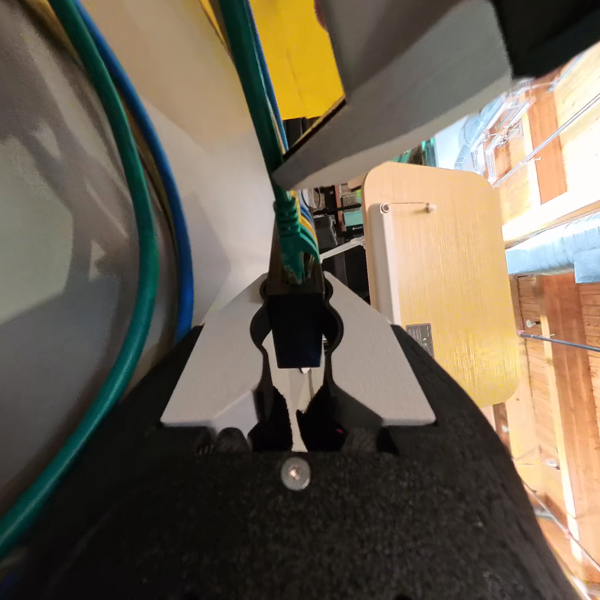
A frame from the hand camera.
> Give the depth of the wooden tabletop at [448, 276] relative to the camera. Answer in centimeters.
Somewhere near 35.2 centimeters.
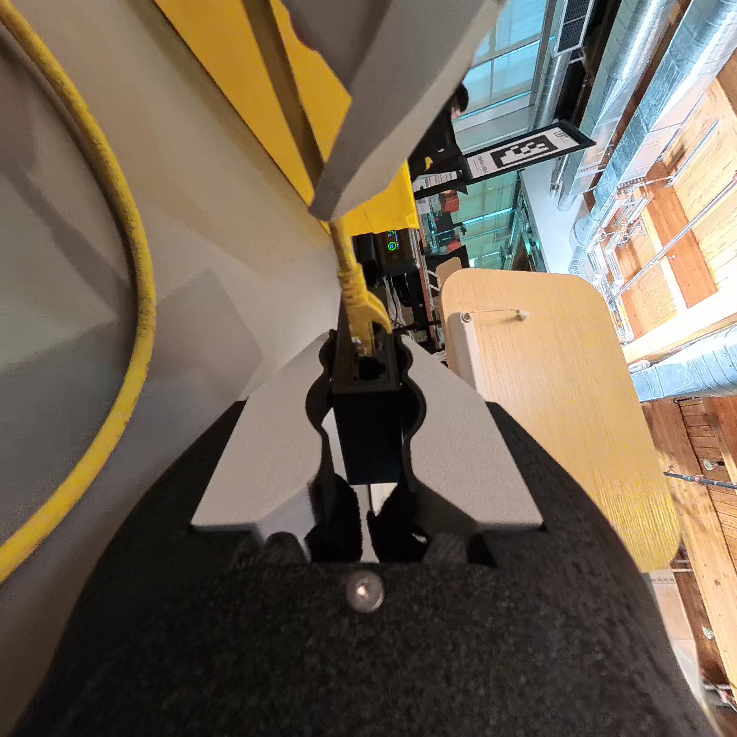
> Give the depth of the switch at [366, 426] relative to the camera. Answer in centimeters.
Somewhere near 11.4 centimeters.
